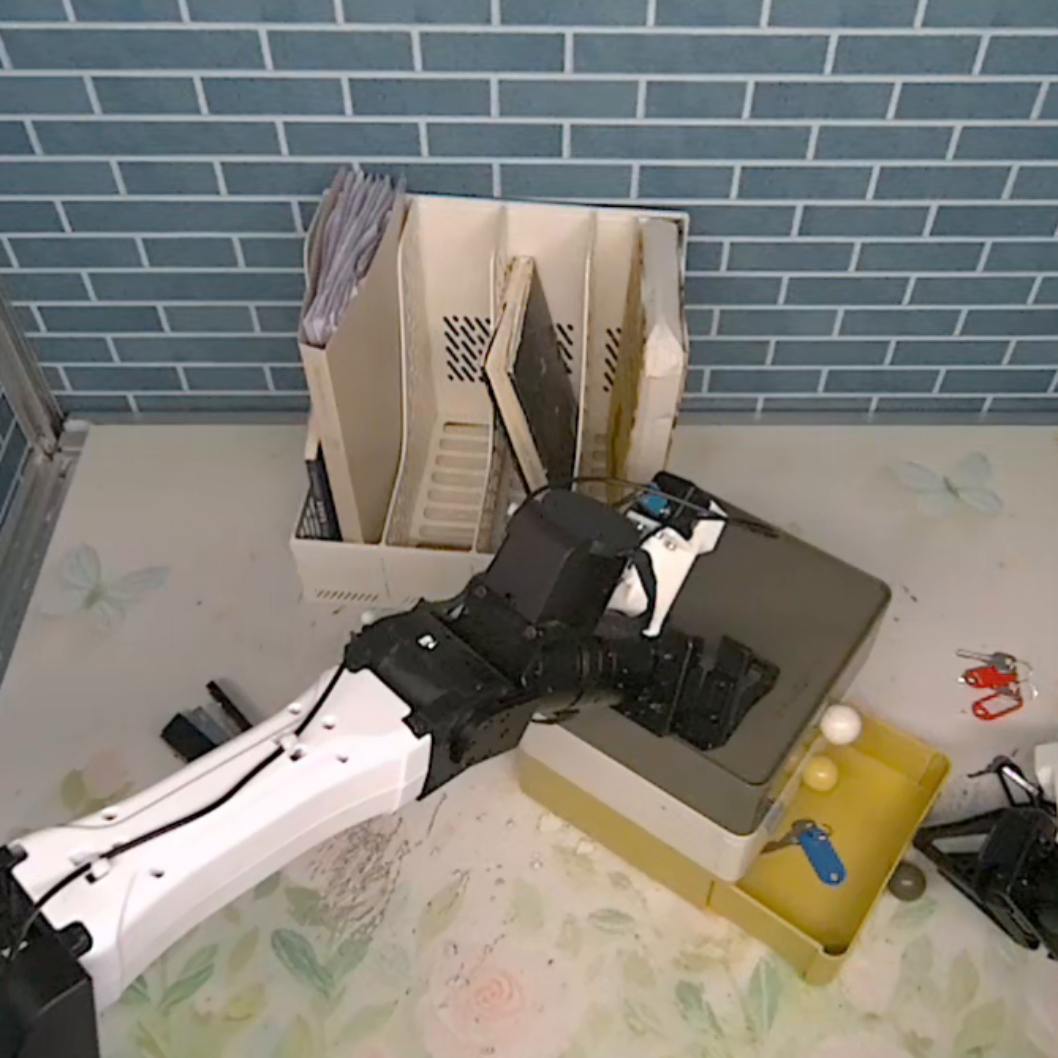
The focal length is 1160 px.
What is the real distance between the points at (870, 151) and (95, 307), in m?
0.755
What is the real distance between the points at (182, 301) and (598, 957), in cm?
73.7
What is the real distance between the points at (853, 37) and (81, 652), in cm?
85.9
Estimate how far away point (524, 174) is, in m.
1.048
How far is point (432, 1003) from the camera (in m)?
0.855
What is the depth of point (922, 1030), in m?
0.848
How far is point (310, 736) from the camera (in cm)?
52.6
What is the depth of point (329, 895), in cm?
90.9
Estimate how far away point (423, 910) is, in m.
0.899
